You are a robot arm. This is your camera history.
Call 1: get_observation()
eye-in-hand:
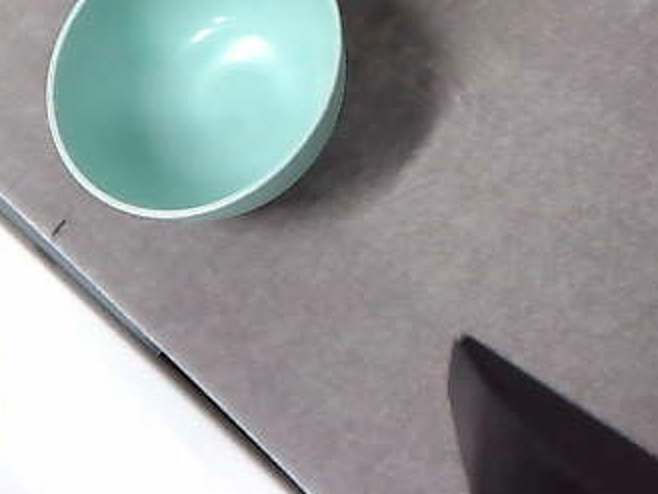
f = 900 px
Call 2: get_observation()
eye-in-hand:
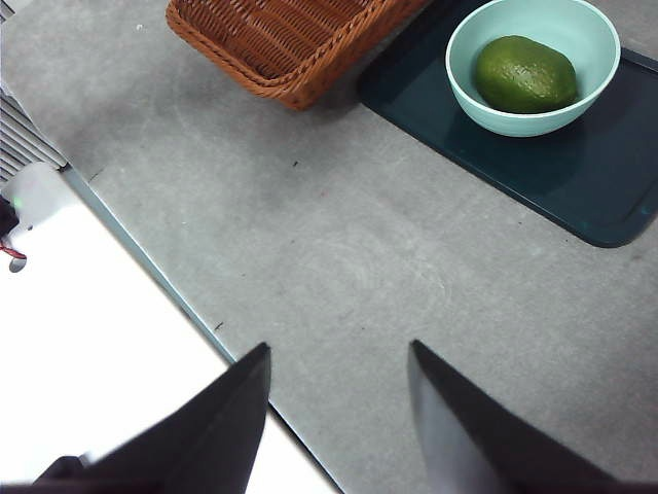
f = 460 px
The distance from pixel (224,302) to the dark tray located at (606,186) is 31 cm.
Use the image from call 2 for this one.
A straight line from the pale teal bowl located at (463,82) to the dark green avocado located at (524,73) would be 5 cm long.
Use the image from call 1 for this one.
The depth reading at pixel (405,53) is 36 cm.
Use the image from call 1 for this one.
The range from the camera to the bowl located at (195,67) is 38 cm.
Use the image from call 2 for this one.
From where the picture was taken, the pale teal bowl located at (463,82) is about 37 cm away.
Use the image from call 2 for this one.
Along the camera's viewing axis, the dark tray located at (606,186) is 35 cm out.
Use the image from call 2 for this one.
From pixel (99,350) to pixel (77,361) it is 2 cm.
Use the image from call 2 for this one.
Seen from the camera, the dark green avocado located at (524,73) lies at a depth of 34 cm.
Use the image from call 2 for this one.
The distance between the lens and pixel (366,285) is 36 cm.
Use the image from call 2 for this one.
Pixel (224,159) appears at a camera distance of 44 cm.
